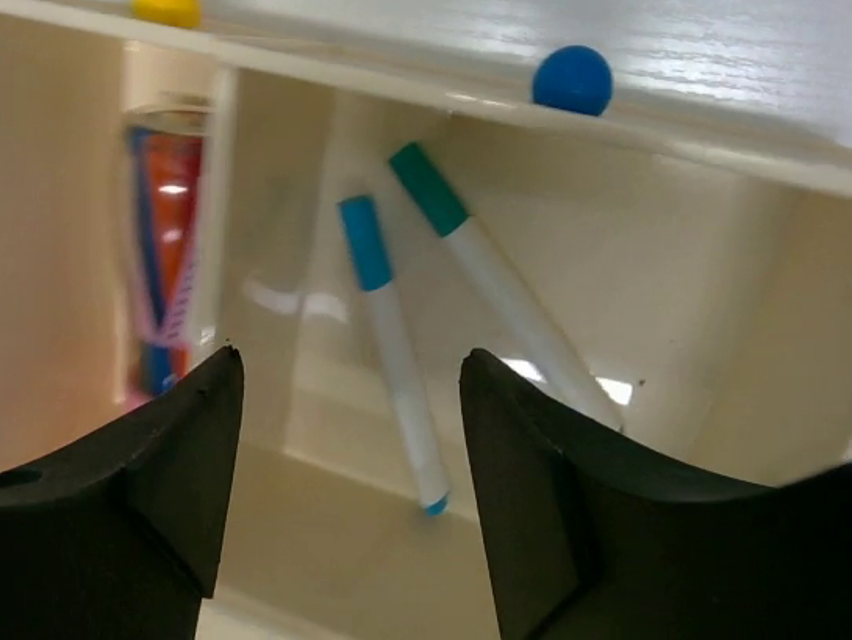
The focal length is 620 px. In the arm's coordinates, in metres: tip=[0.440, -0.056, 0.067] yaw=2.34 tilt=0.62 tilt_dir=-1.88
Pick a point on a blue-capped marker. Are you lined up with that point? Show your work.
Blue-capped marker: pixel (360, 221)
Where the gripper would land if it went straight down: (415, 275)
Offset right in the picture ≈ -0.017 m
Offset up in the picture ≈ 0.020 m
Picture right, in the arm's axes = (cos(yaw), sin(yaw)) = (cos(2.34), sin(2.34)) = (-0.696, 0.718)
Picture up, in the arm's axes = (-sin(yaw), cos(yaw)) = (-0.718, -0.696)
Move = offset right × picture right + offset up × picture up = -0.017 × (-0.696, 0.718) + 0.020 × (-0.718, -0.696) = (-0.003, -0.026) m
Goal = tip + move = (0.440, -0.056) + (-0.003, -0.026) = (0.437, -0.082) m
Distance to move = √((-0.003)² + (-0.026)²) = 0.026 m
Lined up (within 0.02 m)? 0.026 ≥ 0.02, so no
